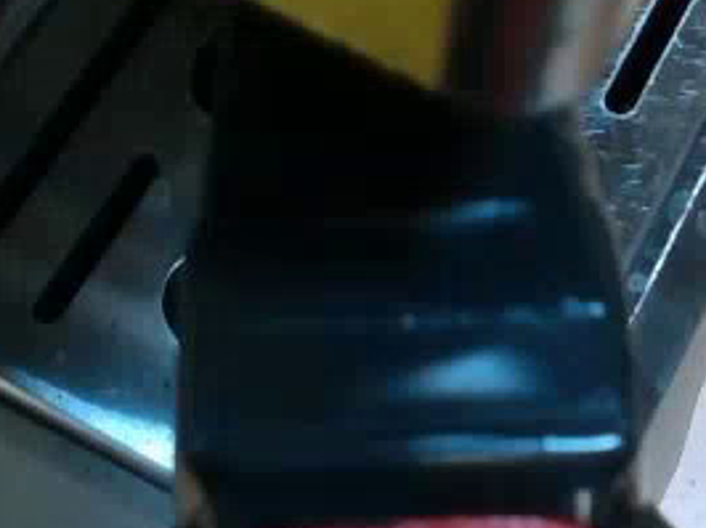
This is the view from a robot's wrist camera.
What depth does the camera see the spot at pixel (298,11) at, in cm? ~7.3 cm
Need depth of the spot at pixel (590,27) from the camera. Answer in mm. ~72 mm
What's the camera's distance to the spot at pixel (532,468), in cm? ~8.7 cm
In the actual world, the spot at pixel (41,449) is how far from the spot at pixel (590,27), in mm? ~188 mm
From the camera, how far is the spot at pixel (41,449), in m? ~0.246 m
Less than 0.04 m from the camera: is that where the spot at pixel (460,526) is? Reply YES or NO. NO
